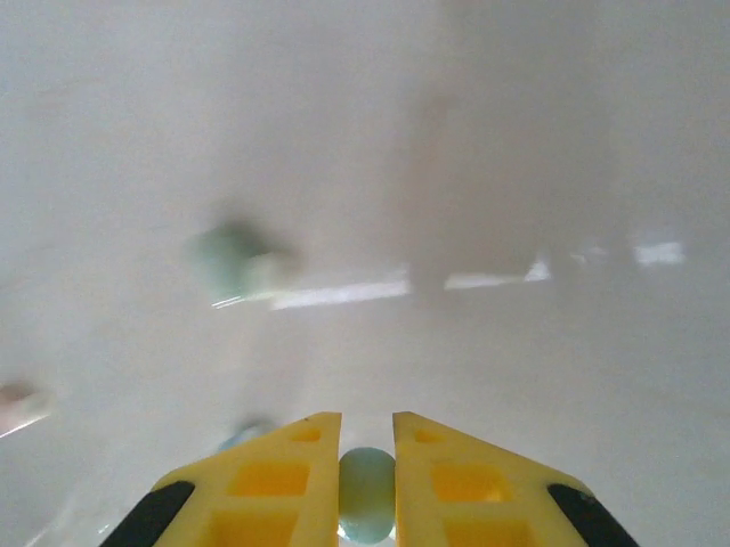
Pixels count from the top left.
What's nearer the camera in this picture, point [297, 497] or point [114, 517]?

Point [297, 497].

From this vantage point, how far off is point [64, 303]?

16.1 centimeters.

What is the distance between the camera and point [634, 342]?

11.0 centimeters.

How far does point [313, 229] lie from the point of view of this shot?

11.7 centimeters.

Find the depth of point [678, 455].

12.4 centimeters.

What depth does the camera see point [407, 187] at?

10.5 centimeters.

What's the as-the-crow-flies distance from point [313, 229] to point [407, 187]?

2.8 centimeters.

